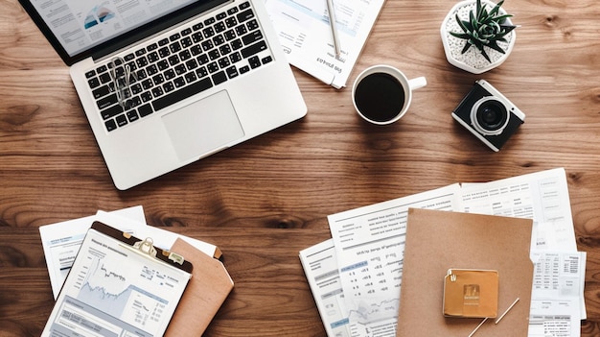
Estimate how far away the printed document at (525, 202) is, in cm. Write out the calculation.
Edges: (461, 209), (571, 209)
True span ~ 18.4 cm
Span in pixels = 571 - 461 = 110 px
Focal length ~ 570 px
Distance from the camera = focal length * true span / span in pixels = 570 * 18.4 / 110 = 95.3 cm
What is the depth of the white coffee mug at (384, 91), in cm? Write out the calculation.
Edges: (352, 84), (426, 84)
True span ~ 11.9 cm
Span in pixels = 426 - 352 = 74 px
Distance from the camera = focal length * true span / span in pixels = 570 * 11.9 / 74 = 91.7 cm
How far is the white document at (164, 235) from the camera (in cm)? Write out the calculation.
Edges: (94, 217), (220, 257)
True span ~ 21.8 cm
Span in pixels = sqrt((220 - 94)**2 + (257 - 217)**2) = 132 px
Distance from the camera = focal length * true span / span in pixels = 570 * 21.8 / 132 = 94.1 cm
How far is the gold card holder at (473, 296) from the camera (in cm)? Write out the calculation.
Edges: (443, 293), (498, 293)
True span ~ 9.0 cm
Span in pixels = 498 - 443 = 55 px
Distance from the camera = focal length * true span / span in pixels = 570 * 9.0 / 55 = 93.3 cm
